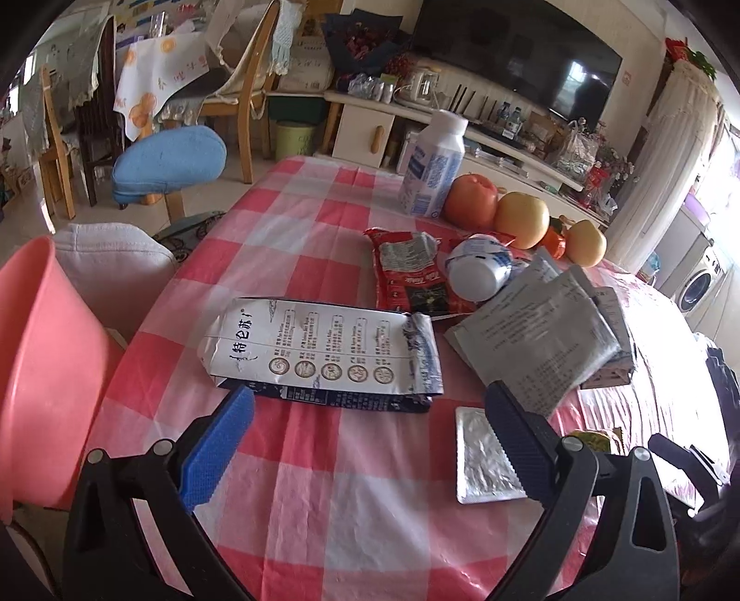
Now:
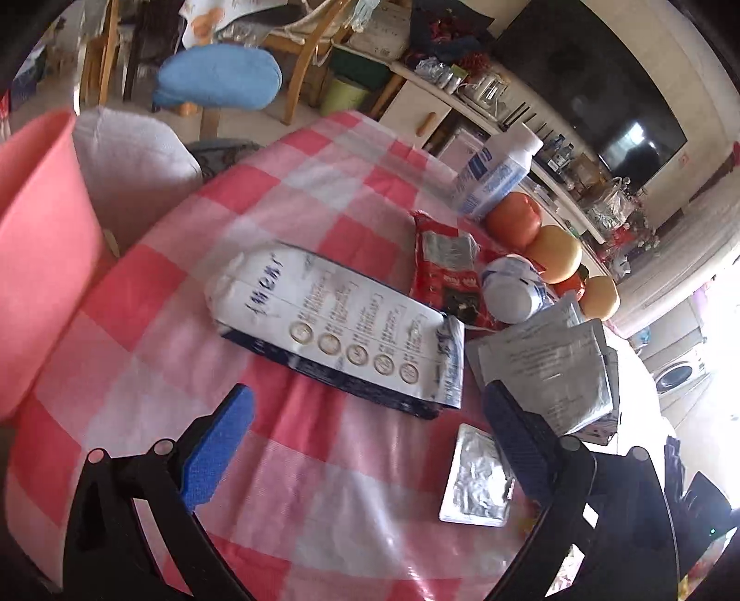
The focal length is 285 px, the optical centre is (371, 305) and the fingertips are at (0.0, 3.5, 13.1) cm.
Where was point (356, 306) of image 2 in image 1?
[322, 330]
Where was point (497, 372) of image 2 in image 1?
[479, 352]
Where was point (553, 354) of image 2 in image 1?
[535, 314]
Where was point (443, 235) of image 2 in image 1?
[398, 242]
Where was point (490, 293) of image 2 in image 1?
[453, 279]
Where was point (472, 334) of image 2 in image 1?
[448, 321]
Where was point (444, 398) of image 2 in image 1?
[423, 387]
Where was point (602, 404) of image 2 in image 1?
[605, 345]
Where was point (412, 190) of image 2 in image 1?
[364, 210]
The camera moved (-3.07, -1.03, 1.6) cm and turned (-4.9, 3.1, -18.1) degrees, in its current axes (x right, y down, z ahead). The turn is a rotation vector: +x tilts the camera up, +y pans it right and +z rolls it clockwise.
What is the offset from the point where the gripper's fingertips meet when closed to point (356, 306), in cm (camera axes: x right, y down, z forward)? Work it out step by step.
In image 1: (322, 330)
Lens distortion: small
With the camera's turn undone = (322, 330) rotated by (4.9, -3.1, 18.1) degrees = (305, 287)
Shift in x = 305 - 356 = -51 px
Pixels from centre = 305 - 371 = -66 px
Depth = (focal length · move right - pixels from centre · move ahead) / shift = (285 · (-3.07) - (-66) · 1.6) / (-51) = (-874.95 - (-105.6)) / (-51) = -769.35 / (-51) = 15.1 cm
Right of the camera = (x - centre x) · depth / focal length = (356 - 371) · 15.1 / 285 = -0.8 cm
Down from the camera = (y - centre y) · depth / focal length = (306 - 305) · 15.1 / 285 = 0.1 cm
From the fingertips = (right, down, depth) - fingertips = (-0.8, 0.1, 15.1) - (0.0, 3.5, 13.1) = (-0.8, -3.4, 2.0) cm
Is that point where the fingertips would close? no
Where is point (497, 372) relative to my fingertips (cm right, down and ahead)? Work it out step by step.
In image 1: (479, 352)
Lens distortion: too large to triangulate
Depth ≈ 17.6 cm
Right of the camera ≈ 8.5 cm
Down from the camera ≈ 4.5 cm
From the fingertips = (right, down, depth) - fingertips = (8.5, 4.5, 17.6) - (0.0, 3.5, 13.1) = (8.5, 1.0, 4.5) cm
Is that point where the fingertips would close? no
